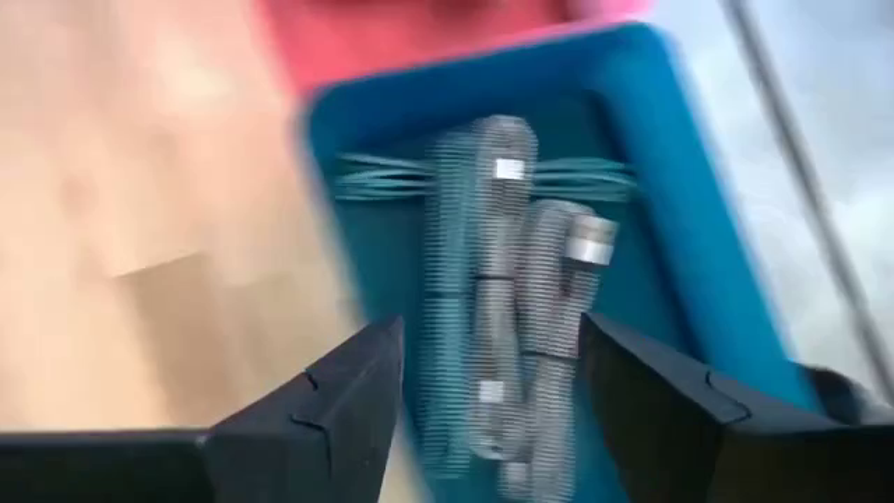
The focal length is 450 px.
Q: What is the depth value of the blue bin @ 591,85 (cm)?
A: 26.0
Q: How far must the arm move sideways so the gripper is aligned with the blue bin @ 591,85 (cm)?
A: right: 6.7
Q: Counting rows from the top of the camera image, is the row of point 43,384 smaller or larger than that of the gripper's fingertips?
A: larger
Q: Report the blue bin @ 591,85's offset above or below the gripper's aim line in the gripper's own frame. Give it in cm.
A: up: 5.4
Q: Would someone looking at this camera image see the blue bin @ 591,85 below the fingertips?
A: no
